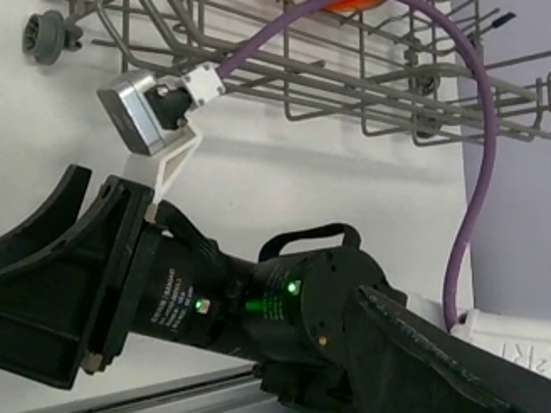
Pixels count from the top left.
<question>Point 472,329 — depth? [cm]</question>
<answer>38.3</answer>
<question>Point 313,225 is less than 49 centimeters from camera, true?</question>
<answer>no</answer>
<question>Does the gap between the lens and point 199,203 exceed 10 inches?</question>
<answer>yes</answer>
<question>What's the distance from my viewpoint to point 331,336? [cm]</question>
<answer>31.0</answer>
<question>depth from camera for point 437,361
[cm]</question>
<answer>10.2</answer>
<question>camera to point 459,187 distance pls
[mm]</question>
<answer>841</answer>
